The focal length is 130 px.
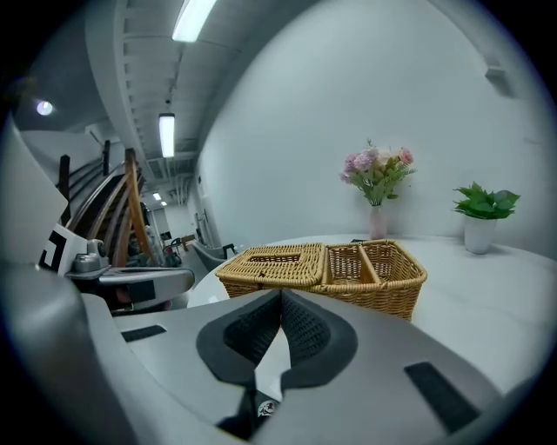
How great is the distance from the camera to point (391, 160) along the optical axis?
29.3 cm

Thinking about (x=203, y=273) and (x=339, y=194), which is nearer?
(x=339, y=194)

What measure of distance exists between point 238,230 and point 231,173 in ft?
2.178

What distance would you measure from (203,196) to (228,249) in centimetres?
200.6

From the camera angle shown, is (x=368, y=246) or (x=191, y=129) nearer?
(x=368, y=246)

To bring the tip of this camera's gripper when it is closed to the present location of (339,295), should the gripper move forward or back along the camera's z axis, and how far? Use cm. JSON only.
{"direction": "forward", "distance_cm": 3.2}

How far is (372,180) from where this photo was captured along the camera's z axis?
13.24 inches

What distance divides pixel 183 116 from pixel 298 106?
2.172 m

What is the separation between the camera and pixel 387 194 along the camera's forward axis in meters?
0.347

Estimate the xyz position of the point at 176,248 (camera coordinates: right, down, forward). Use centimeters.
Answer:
(-360.8, 82.0, 382.8)

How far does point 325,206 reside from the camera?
2.063 feet

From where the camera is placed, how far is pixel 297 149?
0.649 metres

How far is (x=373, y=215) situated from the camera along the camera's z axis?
0.383 meters

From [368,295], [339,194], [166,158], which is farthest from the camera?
[166,158]

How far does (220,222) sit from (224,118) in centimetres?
151.3

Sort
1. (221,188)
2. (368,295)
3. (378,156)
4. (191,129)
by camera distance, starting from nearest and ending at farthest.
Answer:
(368,295), (378,156), (221,188), (191,129)

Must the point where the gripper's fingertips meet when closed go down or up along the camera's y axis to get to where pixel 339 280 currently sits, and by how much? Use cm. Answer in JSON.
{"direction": "down", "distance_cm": 6.6}

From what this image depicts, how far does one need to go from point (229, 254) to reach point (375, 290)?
1454mm

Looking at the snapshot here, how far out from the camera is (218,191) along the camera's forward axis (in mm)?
1803

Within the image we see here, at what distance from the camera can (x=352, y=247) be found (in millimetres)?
239

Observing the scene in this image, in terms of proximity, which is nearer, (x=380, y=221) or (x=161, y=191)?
(x=380, y=221)

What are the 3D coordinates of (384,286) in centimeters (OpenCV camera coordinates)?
(12.0, 7.2, 12.2)

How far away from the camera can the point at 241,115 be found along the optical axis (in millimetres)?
928

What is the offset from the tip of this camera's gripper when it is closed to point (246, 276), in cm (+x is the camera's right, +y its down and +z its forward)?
(-4.5, 2.7, 8.3)

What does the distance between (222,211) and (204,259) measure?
1.124 metres

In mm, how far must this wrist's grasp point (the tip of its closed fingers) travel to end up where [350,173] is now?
388

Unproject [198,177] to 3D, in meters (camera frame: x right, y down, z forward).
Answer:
(-1.890, -1.076, 2.670)
